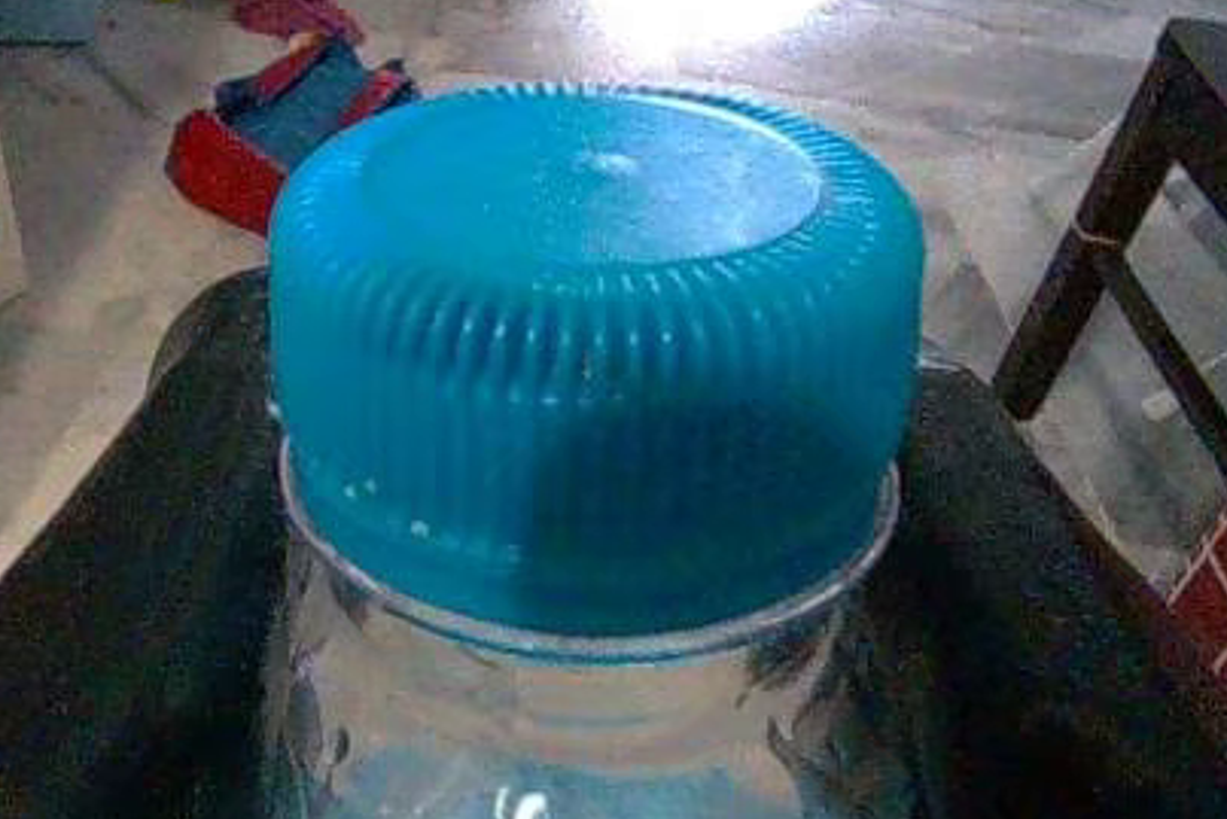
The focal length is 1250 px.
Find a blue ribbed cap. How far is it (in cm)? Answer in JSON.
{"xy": [595, 330], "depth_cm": 5.6}
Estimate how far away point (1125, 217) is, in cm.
100.6
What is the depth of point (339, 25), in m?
1.66
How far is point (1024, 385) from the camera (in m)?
1.14
